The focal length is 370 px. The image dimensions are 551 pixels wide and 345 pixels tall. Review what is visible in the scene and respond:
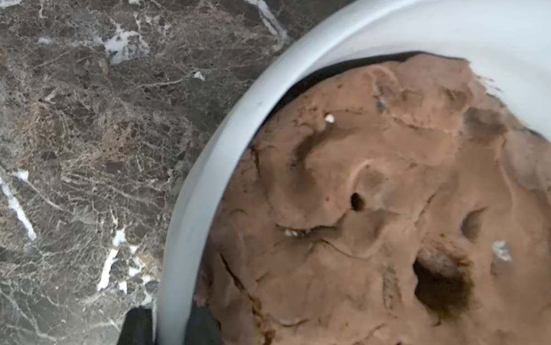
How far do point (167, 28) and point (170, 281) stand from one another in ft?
0.713

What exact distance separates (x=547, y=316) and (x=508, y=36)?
8.0cm

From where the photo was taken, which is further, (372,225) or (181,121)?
(181,121)

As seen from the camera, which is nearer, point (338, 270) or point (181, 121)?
point (338, 270)

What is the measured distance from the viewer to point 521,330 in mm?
144

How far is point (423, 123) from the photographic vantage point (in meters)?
0.137

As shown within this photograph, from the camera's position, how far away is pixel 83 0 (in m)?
0.237

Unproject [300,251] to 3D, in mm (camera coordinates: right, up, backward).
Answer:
(6, -22, -126)

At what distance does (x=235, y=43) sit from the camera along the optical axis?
0.271m

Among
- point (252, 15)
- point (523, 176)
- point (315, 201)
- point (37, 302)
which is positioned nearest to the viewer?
point (315, 201)

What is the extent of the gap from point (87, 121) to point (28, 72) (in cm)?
5.5

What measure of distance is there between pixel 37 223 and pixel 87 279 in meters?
0.049

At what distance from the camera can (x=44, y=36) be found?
228 millimetres

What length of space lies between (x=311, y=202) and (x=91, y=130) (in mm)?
178

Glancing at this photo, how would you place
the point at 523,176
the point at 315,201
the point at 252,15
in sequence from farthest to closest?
the point at 252,15, the point at 523,176, the point at 315,201

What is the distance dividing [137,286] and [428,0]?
8.61 inches

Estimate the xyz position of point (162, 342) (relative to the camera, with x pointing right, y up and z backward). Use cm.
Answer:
(-2.6, -3.5, -8.5)

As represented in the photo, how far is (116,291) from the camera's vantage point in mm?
237

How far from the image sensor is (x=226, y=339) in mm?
119

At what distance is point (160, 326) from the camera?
0.085m

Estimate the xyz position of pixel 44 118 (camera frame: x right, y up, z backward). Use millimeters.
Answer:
(-159, 33, -226)

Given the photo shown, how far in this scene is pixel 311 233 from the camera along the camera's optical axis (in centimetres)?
12.7

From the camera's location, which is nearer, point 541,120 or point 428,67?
point 428,67
